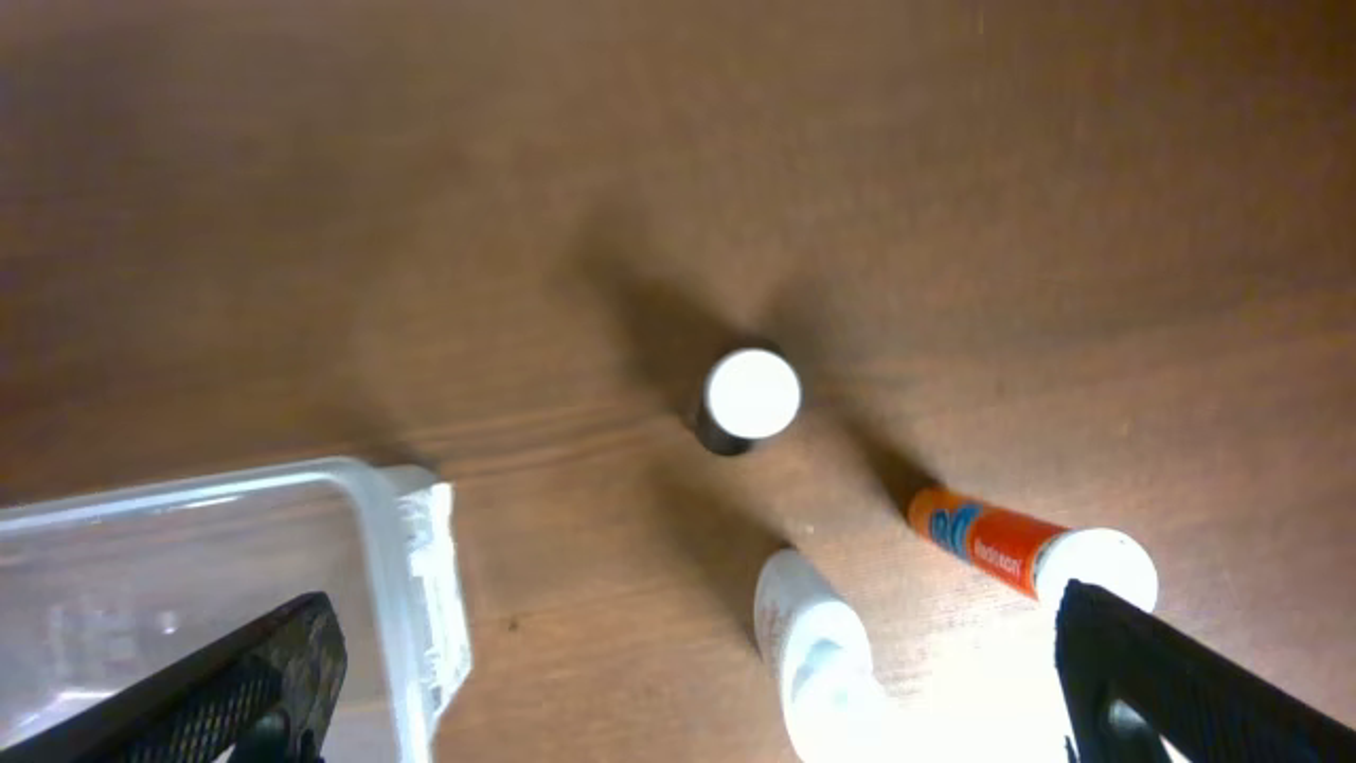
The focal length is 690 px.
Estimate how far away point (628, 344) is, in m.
0.344
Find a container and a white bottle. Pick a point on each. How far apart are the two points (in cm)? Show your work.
Container: pixel (143, 569), depth ~ 34.0 cm
White bottle: pixel (840, 717), depth ~ 22.1 cm
Gap in the image plane ~ 31.9 cm
Depth gap = 34.0 - 22.1 = 11.9 cm
Straight-line distance = sqrt(gap in the image plane**2 + depth gap**2) = sqrt(31.9**2 + 11.9**2) = 34.0 cm
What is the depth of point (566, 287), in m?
0.345
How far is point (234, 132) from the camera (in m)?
0.351
